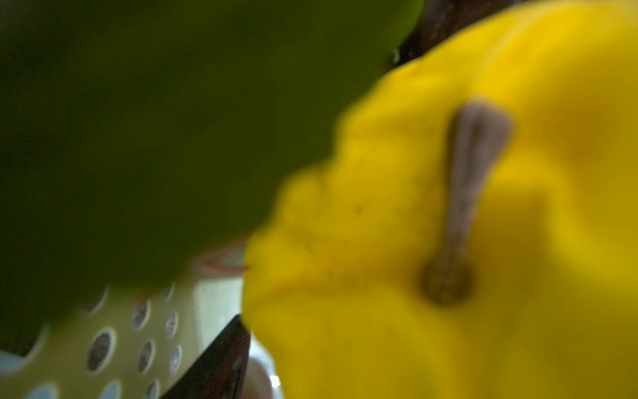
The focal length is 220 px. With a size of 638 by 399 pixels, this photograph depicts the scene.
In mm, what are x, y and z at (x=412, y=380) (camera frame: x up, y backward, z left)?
(-42, -54, -23)

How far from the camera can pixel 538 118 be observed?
0.05m

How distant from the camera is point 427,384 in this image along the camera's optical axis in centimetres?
5.2

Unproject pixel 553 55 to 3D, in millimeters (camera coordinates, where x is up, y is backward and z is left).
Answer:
(30, -50, -52)

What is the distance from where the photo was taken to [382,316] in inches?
2.37

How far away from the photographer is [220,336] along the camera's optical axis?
0.08m

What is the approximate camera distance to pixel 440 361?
53 mm

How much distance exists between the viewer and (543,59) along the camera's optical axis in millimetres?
50

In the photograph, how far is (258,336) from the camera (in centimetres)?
6.4

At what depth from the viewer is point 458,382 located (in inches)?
1.99

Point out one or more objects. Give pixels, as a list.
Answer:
- yellow fruit (449, 206)
